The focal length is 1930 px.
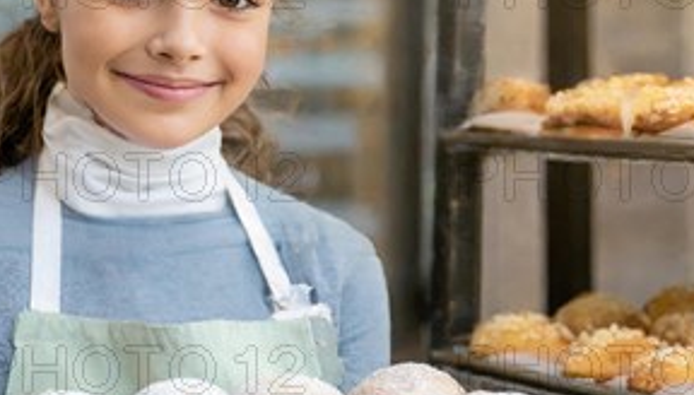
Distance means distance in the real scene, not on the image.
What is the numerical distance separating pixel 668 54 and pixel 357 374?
1372 mm

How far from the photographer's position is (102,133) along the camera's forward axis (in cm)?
220

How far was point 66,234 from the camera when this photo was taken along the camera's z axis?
2.22 m

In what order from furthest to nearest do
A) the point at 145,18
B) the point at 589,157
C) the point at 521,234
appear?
the point at 521,234, the point at 589,157, the point at 145,18

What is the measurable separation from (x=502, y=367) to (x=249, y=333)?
2.36 ft

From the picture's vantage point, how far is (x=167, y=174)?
225cm

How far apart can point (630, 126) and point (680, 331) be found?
1.03 ft

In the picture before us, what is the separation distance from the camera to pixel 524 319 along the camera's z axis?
2.92m

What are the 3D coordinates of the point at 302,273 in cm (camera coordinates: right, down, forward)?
(-5, 9, 235)

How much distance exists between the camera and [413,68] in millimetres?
4413

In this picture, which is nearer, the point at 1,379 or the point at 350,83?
the point at 1,379

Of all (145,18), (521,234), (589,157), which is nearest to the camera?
(145,18)

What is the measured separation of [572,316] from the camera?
9.77ft

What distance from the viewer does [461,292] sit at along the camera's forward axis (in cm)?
302

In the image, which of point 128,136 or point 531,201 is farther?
point 531,201

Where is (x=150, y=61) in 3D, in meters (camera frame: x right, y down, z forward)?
(-0.21, -0.15, 2.10)

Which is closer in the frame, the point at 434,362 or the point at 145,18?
the point at 145,18

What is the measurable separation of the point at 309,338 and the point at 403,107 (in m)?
2.21

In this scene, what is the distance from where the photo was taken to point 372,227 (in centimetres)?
435

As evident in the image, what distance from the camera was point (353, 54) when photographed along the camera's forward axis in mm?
4422

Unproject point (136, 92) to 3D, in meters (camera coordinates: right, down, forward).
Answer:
(-0.23, -0.12, 2.11)

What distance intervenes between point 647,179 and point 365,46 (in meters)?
1.01

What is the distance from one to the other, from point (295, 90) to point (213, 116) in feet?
6.86
